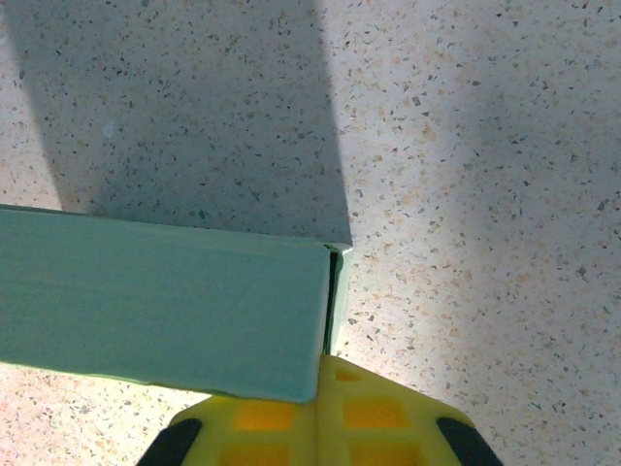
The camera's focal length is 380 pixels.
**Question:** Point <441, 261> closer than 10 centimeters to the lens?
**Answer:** No.

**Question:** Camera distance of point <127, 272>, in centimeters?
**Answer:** Estimated at 8.8 centimeters.

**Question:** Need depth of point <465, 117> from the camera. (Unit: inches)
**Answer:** 7.1 inches from the camera.

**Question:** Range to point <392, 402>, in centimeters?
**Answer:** Roughly 7.0 centimeters from the viewpoint.

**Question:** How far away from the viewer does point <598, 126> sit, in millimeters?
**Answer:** The depth is 171 millimeters.

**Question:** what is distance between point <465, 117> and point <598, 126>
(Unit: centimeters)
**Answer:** Around 5.8 centimeters.

